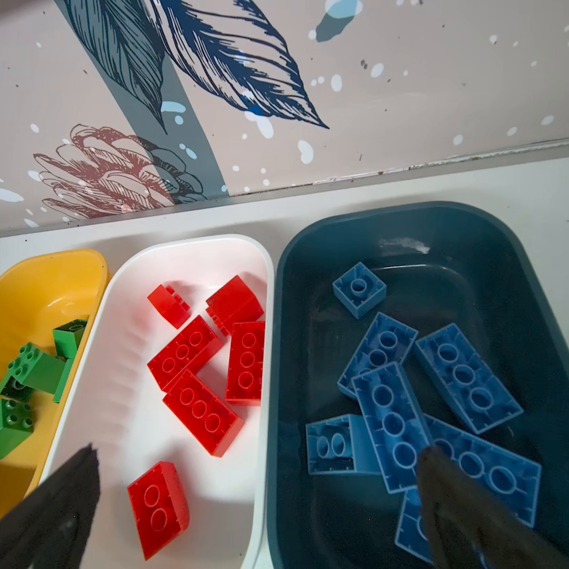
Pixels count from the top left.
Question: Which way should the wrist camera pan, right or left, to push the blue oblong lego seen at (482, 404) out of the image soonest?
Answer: left

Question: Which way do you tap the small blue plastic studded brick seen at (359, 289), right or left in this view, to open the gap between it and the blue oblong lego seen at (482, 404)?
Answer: left

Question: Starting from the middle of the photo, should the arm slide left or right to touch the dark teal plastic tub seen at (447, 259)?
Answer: right

